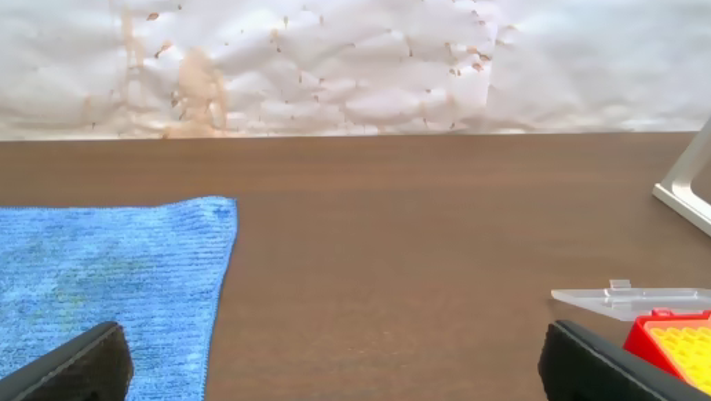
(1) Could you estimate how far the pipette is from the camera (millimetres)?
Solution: No pipette in view.
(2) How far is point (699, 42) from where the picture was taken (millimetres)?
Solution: 631
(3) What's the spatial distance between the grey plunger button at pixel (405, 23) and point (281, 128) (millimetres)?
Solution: Not in this picture.
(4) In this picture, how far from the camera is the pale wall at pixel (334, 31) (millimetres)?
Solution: 557
